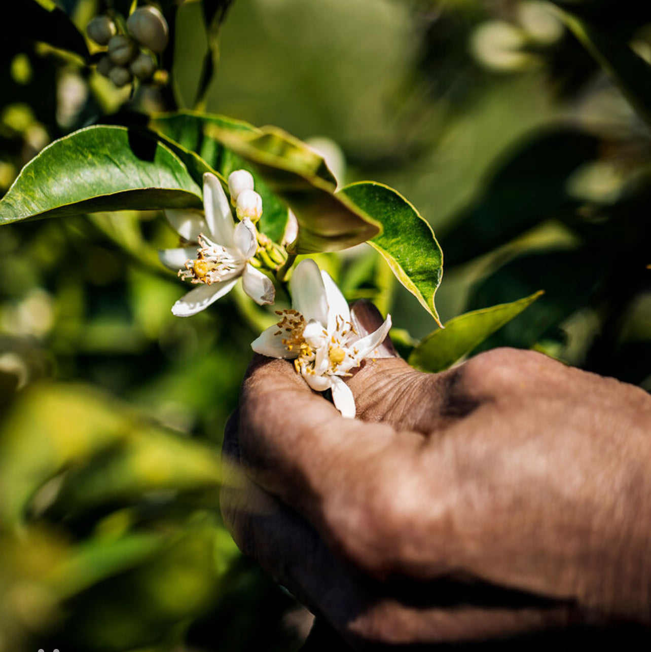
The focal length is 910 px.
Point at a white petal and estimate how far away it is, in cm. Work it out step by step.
Location: (218, 212)
Edge pixels: (208, 172), (225, 246)
Size in the image = sqrt((225 - 208)**2 + (246 - 172)**2) = 76 px
Physical size ~ 2.1 cm
Depth = focal length * physical size / size in the image = 910 * 2.1 / 76 = 25.1 cm
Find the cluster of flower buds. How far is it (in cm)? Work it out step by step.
Location: (130, 45)
Edge pixels: (99, 72), (162, 15)
Size in the image = sqrt((162 - 99)**2 + (72 - 15)**2) = 85 px
Physical size ~ 2.5 cm
Depth = focal length * physical size / size in the image = 910 * 2.5 / 85 = 26.8 cm
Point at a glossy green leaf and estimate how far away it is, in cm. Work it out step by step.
Location: (302, 188)
Edge pixels: (212, 128), (358, 243)
Size in the image = sqrt((358 - 212)**2 + (243 - 128)**2) = 186 px
Physical size ~ 4.2 cm
Depth = focal length * physical size / size in the image = 910 * 4.2 / 186 = 20.5 cm
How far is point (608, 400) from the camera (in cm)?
20.9
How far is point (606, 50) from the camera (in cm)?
30.8
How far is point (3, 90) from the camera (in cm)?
30.2
